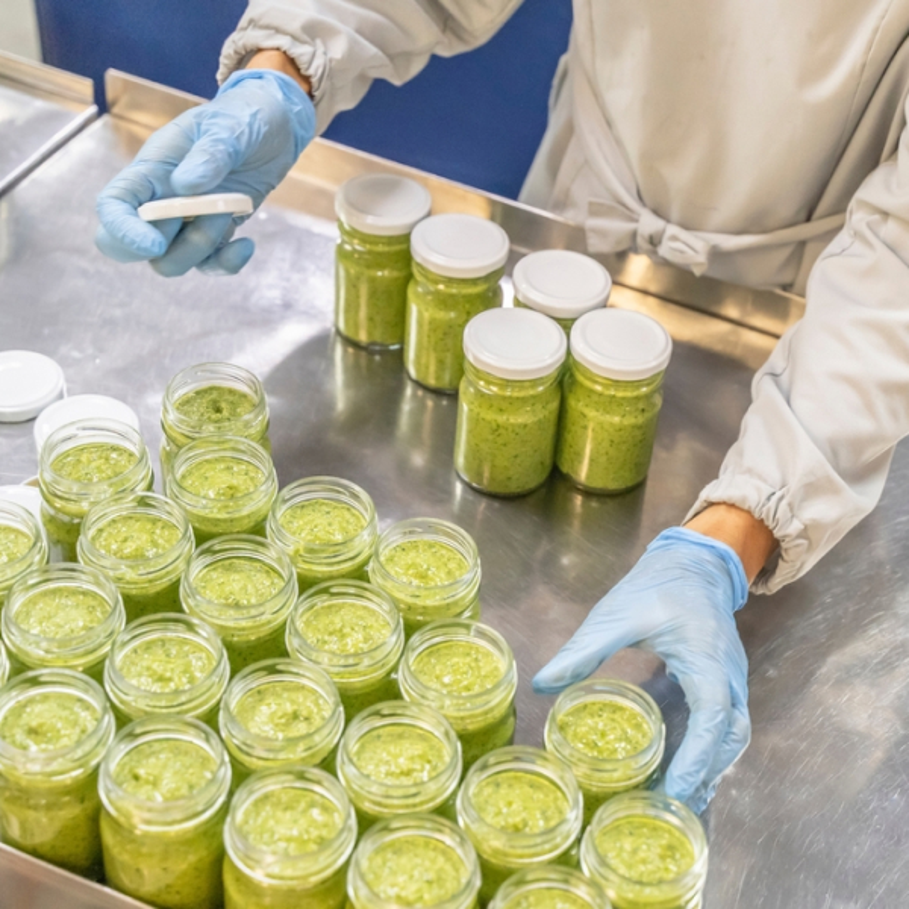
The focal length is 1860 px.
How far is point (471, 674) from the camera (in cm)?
90.0
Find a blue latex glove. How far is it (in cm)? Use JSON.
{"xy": [688, 646], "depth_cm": 94.1}
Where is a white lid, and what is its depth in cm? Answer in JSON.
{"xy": [196, 206], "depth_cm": 104.9}
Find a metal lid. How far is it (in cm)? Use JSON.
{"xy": [459, 246], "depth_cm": 111.5}
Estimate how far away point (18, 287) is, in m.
1.201
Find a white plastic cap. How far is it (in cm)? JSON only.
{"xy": [82, 412], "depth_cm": 108.4}
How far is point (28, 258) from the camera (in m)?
1.222
